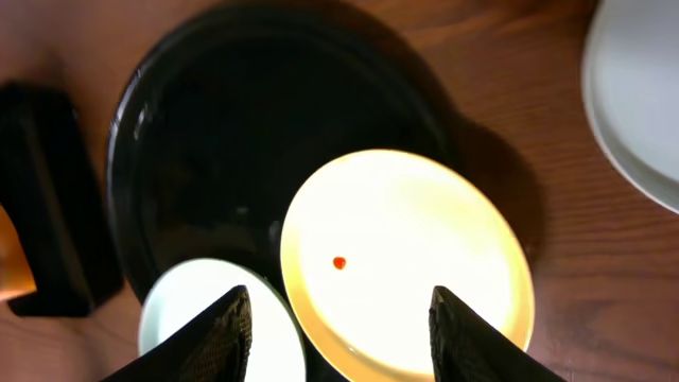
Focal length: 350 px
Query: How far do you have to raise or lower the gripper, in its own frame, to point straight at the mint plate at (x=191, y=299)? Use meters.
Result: Down 0.177 meters
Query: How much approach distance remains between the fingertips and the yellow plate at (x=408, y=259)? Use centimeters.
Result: About 14.1 centimeters
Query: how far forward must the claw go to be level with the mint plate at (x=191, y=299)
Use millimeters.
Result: About 199 millimeters
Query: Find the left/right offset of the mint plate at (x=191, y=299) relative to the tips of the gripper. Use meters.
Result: Left 0.149 meters
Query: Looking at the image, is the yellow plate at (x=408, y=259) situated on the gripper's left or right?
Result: Right
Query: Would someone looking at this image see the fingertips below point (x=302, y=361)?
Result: No
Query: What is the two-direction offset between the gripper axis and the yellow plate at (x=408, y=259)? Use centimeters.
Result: Right 5.3 centimeters / down 8.3 centimeters
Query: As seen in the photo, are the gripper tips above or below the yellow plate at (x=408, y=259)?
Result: Below
